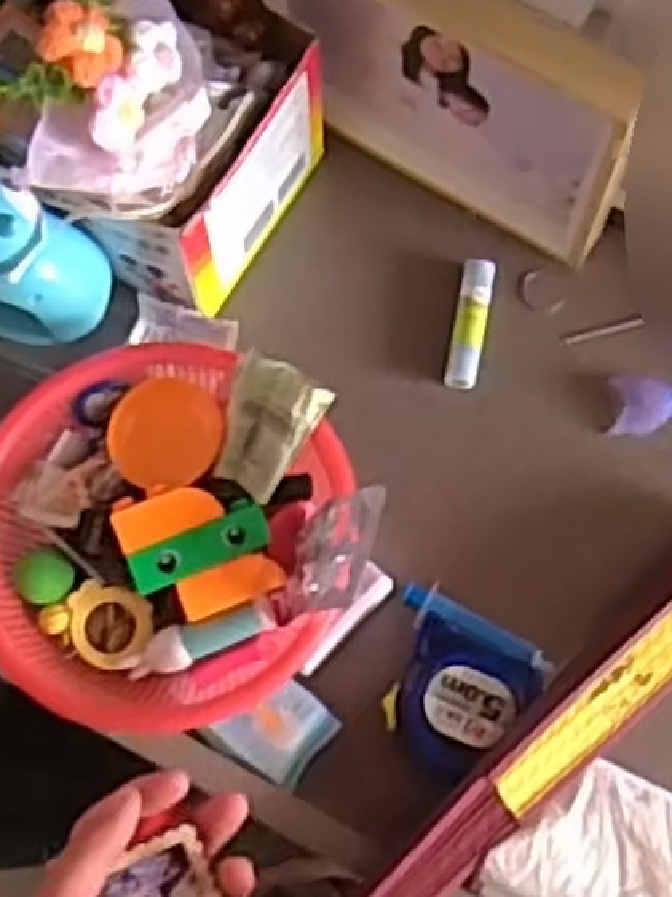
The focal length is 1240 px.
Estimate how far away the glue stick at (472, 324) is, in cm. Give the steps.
Opposite edges: (482, 258), (458, 390)
Actual size ≈ 7.3 cm
Size in the image = sqrt((482 - 458)^2 + (390 - 258)^2) = 134 px
Depth = focal length * actual size / size in the image = 1240 * 7.3 / 134 = 67.6 cm
